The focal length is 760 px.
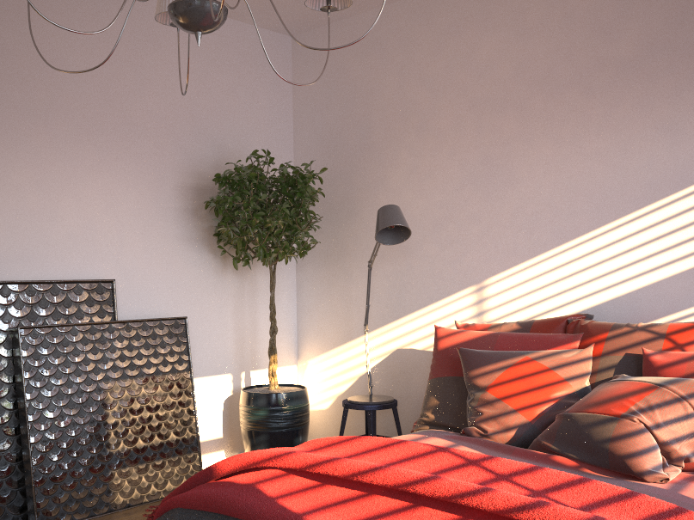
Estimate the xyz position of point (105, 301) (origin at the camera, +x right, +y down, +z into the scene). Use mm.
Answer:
(-1337, 228, 4168)

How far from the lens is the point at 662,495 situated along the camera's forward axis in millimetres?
2392

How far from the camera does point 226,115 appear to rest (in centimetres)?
497

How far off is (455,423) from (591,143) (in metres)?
1.60

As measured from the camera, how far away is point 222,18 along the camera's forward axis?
7.15ft

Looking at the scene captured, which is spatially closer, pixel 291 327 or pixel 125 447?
pixel 125 447

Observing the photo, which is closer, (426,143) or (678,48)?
(678,48)

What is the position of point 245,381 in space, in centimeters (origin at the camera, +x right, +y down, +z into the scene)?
(-68, 81, 501)

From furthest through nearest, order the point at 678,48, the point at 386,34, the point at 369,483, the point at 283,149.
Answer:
the point at 283,149
the point at 386,34
the point at 678,48
the point at 369,483

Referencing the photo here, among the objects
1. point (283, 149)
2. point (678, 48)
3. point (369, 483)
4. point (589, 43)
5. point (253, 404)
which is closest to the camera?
point (369, 483)

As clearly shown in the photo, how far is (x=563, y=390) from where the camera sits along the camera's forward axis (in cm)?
327

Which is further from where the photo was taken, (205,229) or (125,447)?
(205,229)

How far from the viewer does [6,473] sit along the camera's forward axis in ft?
12.0

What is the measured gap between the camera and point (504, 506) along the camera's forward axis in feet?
6.52

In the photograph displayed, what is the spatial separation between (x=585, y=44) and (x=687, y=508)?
2503mm

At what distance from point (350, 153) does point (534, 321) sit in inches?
70.2

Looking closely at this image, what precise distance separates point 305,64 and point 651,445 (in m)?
3.60

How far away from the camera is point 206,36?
4872 mm

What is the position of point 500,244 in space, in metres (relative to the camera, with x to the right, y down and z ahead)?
(0.85, -0.08, 4.29)

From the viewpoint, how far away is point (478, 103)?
4.40 meters

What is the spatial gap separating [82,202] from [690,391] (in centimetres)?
315

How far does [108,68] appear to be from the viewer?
434 centimetres

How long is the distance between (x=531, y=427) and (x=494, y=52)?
2.19 metres
